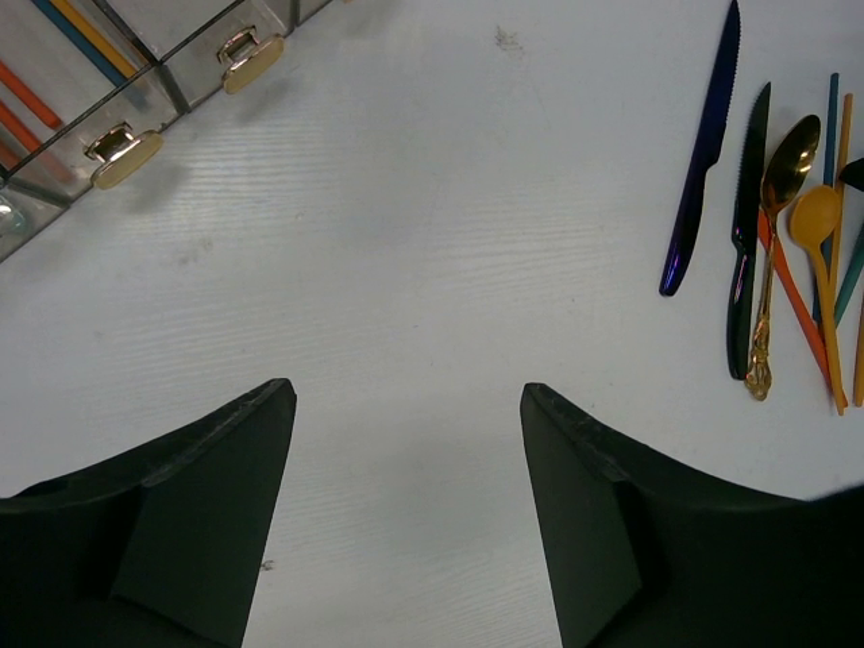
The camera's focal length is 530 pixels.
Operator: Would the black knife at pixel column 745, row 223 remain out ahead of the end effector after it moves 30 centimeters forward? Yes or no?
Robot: no
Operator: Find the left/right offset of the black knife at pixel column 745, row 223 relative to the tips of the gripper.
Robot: right: 23.3 centimeters
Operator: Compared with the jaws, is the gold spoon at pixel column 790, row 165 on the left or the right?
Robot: right
